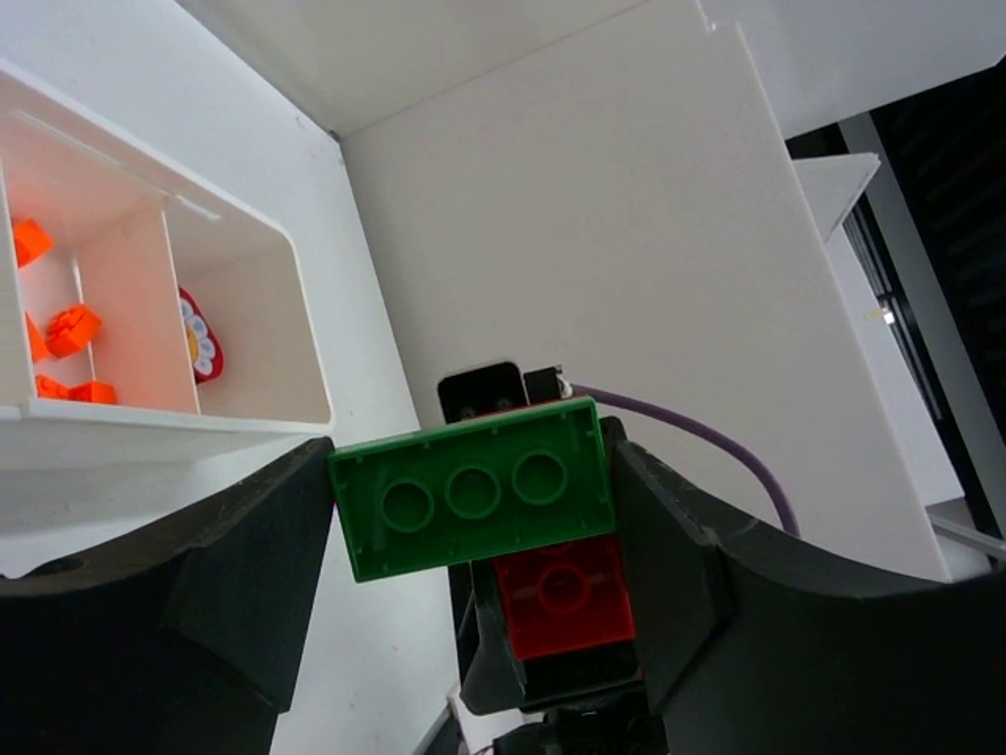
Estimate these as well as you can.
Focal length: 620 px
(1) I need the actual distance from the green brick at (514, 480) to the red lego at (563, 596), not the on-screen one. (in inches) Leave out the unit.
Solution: 1.5
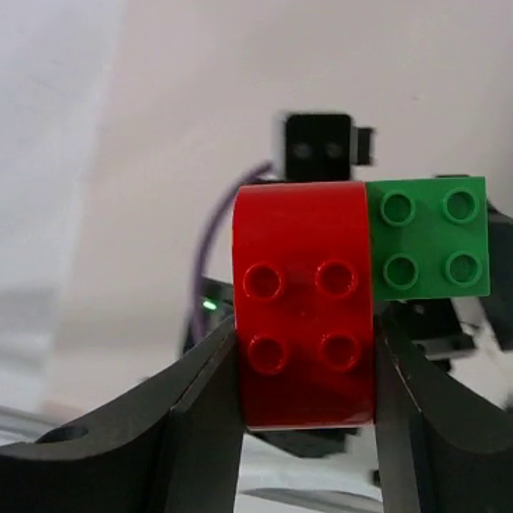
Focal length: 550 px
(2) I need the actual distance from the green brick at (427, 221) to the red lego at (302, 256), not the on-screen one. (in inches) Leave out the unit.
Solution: 1.4
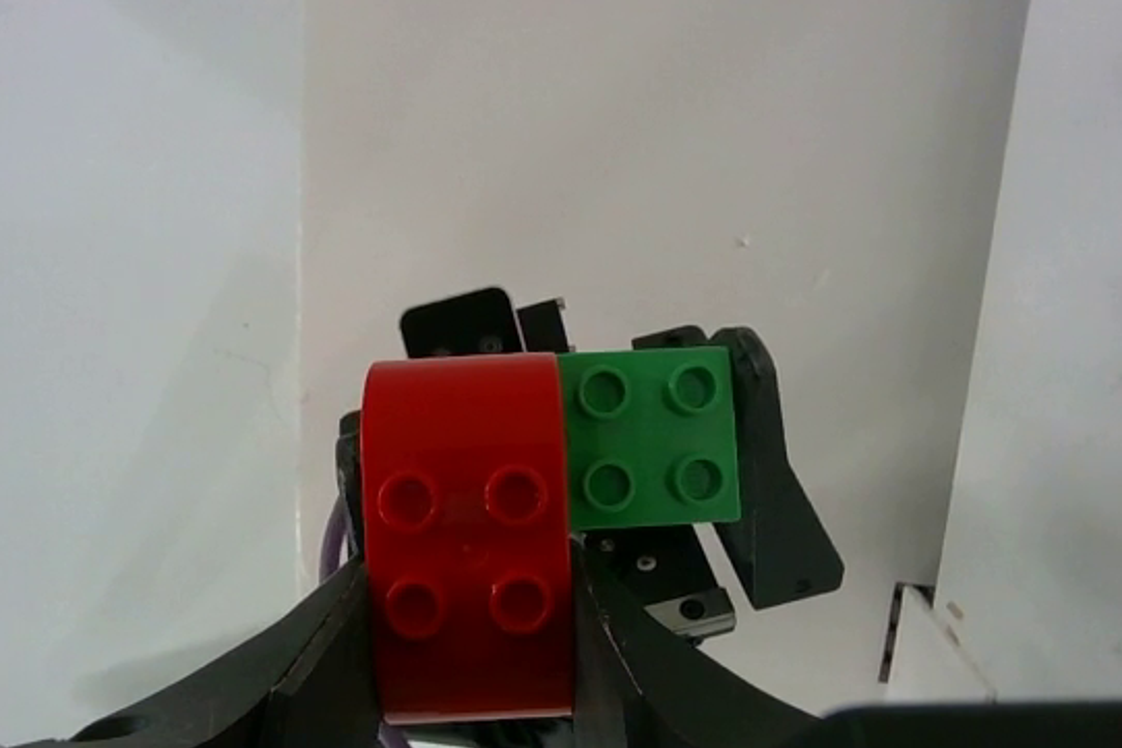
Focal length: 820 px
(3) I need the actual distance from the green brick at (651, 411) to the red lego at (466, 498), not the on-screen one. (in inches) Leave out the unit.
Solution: 1.5
